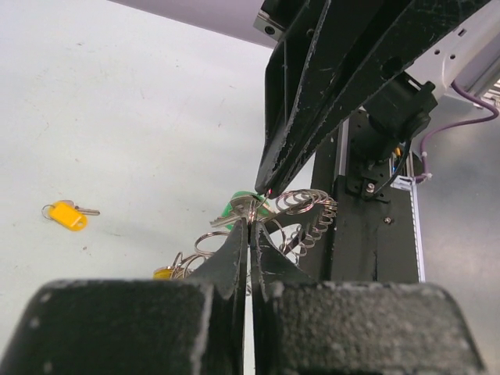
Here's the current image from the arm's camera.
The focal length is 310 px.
To shove the yellow key located at x=61, y=211 toward the middle of the image, which side of it do you press on, left or right?
left
Right or left: which direction should I push the yellow key located at x=61, y=211 to close its gap with the photo's centre line?
right
Which direction of camera yaw, left or right, would bring the silver key located at x=92, y=212 closer to the middle of the image?
left
For a narrow frame that holds only half the photo, right or left, which half should go in so the silver key located at x=92, y=212 is excluded?
right
